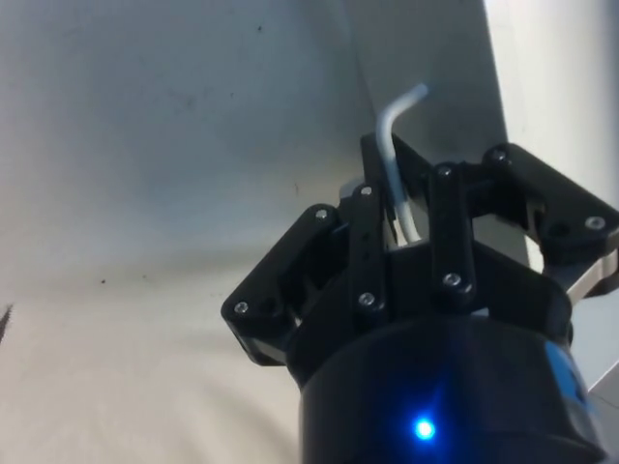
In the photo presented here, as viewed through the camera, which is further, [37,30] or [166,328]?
[166,328]

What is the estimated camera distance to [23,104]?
425 millimetres

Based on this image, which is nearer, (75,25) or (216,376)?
(75,25)

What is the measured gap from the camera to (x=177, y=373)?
0.54m

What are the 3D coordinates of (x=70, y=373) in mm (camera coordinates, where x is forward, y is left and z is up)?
(492, 200, -109)

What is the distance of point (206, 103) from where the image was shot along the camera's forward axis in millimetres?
493

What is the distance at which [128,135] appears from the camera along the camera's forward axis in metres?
0.47

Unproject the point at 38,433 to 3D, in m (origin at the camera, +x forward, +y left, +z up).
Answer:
(0.491, 0.226, -0.158)

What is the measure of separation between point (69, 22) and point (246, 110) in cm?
15.2

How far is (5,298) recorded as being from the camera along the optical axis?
452 millimetres

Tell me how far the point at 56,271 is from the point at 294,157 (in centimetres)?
22.7

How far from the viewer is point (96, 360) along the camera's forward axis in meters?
0.50

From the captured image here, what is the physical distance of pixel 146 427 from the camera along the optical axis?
542 mm

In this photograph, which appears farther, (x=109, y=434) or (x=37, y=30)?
(x=109, y=434)

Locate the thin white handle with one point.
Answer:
(389, 155)

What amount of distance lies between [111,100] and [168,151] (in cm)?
5.9

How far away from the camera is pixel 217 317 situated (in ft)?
1.80

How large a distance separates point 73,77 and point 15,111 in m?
0.05
